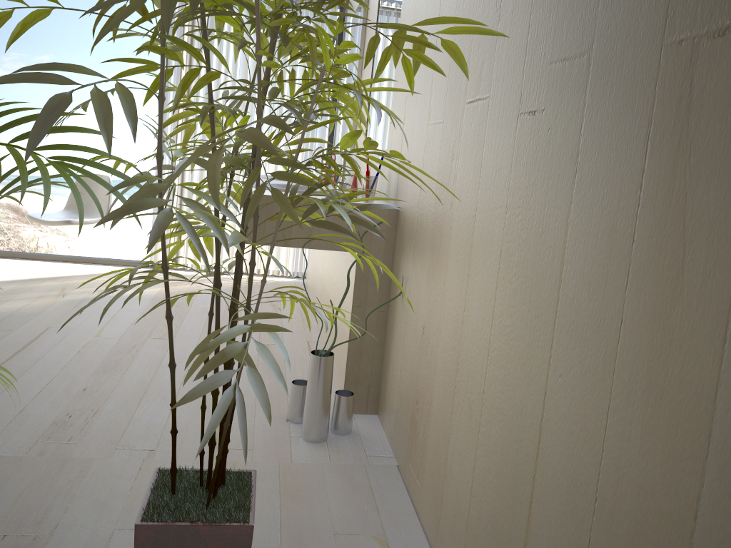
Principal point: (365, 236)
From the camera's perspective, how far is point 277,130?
4638 mm

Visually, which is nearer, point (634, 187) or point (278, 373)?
point (634, 187)

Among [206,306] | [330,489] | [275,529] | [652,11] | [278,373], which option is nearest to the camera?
[652,11]

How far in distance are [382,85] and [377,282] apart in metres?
1.80

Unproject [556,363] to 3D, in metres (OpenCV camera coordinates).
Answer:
(0.30, 0.20, 0.99)

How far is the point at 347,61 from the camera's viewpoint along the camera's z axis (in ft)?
2.98

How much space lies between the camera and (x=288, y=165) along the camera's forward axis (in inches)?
38.4

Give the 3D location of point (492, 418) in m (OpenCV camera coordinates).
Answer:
(0.25, 0.36, 1.23)

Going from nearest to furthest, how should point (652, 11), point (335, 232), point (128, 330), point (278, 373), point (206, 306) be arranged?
point (652, 11) → point (278, 373) → point (335, 232) → point (128, 330) → point (206, 306)

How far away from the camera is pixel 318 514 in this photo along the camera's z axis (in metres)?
1.64

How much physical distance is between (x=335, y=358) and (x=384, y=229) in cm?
66

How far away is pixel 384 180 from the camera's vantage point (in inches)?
102

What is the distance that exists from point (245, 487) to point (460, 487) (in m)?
0.47

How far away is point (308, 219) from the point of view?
2.21 m

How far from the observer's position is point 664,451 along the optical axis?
0.72 meters

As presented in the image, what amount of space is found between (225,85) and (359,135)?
12.7 feet

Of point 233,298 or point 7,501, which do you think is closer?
point 233,298

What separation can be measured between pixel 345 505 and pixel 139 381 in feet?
3.65

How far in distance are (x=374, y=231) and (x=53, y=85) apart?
14473 millimetres

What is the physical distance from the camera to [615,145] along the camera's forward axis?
871 mm

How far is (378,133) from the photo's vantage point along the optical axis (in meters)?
2.84

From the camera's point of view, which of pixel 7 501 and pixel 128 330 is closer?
pixel 7 501

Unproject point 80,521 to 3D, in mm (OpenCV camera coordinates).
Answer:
(-681, 681, 1508)
